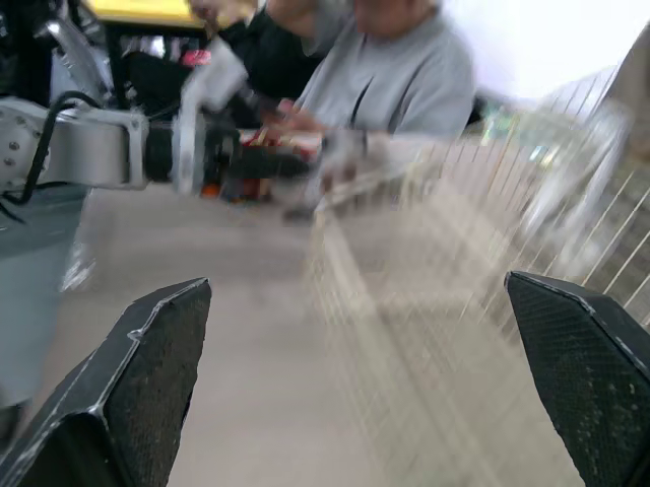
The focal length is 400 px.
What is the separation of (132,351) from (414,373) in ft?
0.850

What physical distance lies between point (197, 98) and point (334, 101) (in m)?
0.671

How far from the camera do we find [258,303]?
33.0 cm

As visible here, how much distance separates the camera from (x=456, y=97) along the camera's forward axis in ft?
2.575

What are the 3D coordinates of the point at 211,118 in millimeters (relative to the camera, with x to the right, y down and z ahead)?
(-90, -102, 313)

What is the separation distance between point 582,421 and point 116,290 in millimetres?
334

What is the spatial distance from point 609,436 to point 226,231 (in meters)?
0.373

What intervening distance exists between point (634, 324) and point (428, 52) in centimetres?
86.5

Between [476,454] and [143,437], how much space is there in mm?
239

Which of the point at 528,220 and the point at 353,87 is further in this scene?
the point at 353,87

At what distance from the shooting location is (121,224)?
1.289 feet

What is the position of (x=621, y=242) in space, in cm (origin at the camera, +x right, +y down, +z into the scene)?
(15.0, -0.2, 19.8)

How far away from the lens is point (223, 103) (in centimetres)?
30.9

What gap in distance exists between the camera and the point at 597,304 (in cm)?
7.3

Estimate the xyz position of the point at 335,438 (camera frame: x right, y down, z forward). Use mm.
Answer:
(6, 121, 247)

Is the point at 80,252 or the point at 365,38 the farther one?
the point at 365,38

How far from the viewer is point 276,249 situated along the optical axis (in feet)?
1.283

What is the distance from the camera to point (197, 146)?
0.996 feet

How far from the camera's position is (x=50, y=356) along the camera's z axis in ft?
0.873

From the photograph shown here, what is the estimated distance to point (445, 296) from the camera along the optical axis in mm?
348

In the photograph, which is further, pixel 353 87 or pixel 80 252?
pixel 353 87

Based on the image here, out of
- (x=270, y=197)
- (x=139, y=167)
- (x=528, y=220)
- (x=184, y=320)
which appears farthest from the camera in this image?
(x=270, y=197)

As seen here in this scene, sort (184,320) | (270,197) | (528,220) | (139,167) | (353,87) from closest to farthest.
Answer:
1. (184,320)
2. (528,220)
3. (139,167)
4. (270,197)
5. (353,87)
